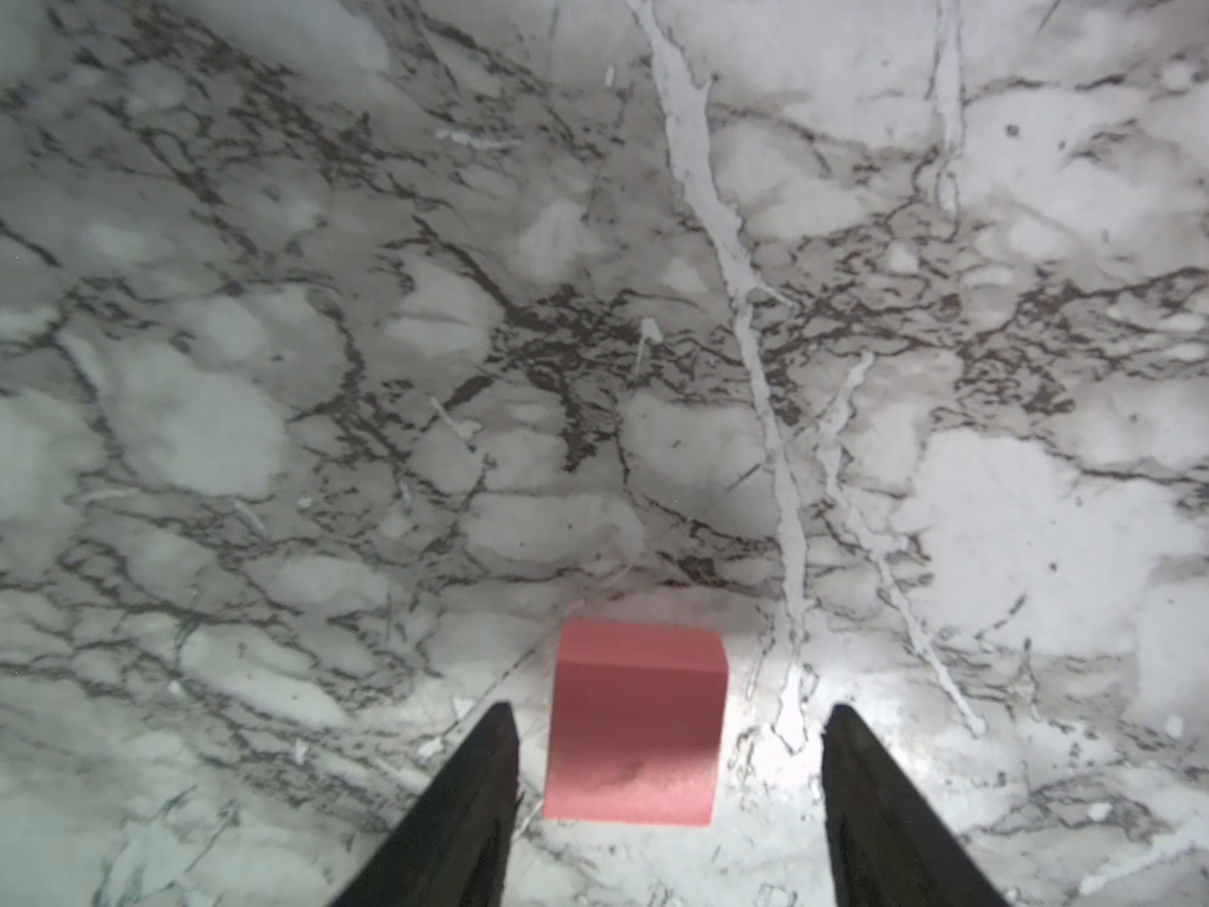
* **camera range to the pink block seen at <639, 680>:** 10 cm
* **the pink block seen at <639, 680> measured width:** 3 cm
